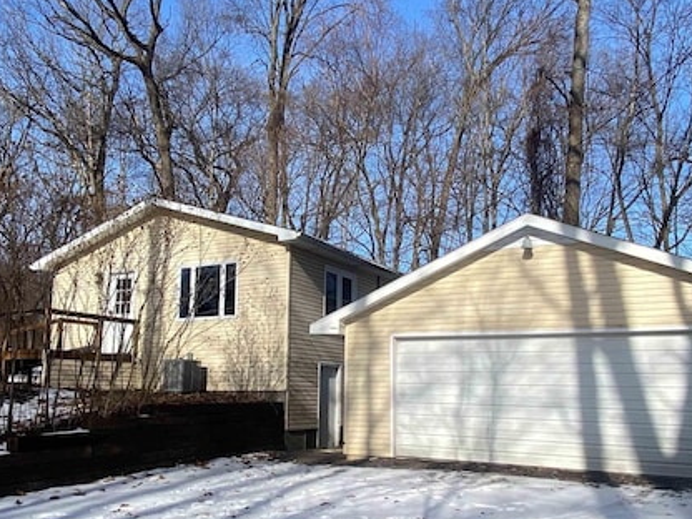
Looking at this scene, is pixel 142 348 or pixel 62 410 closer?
pixel 62 410

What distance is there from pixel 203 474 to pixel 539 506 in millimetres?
4575

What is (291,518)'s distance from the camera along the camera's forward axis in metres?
6.84

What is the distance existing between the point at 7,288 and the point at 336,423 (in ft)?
25.7

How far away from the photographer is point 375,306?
1229 centimetres

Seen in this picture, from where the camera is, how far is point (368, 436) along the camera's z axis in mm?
11983

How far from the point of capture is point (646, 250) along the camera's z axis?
32.9ft

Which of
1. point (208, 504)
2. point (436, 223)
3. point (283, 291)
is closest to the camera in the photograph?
point (208, 504)

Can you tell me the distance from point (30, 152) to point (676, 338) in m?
16.4

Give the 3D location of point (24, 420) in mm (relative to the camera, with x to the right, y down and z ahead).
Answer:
(-4300, 2149, 9436)

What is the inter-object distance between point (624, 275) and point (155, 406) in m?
7.48

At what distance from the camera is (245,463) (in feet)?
36.2

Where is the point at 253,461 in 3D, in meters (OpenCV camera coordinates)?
(-1.49, 3.26, 11.28)

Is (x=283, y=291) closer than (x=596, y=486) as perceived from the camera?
No

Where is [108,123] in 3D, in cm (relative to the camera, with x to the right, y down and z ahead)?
(-782, -445, 2391)

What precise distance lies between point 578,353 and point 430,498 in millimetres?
3922

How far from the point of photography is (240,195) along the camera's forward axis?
25.9 m

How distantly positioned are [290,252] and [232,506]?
25.3 feet

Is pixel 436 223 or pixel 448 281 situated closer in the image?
pixel 448 281

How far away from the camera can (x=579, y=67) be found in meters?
16.9

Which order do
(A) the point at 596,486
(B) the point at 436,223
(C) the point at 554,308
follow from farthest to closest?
(B) the point at 436,223 → (C) the point at 554,308 → (A) the point at 596,486

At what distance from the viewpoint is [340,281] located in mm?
16581

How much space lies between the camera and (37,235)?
55.5 feet
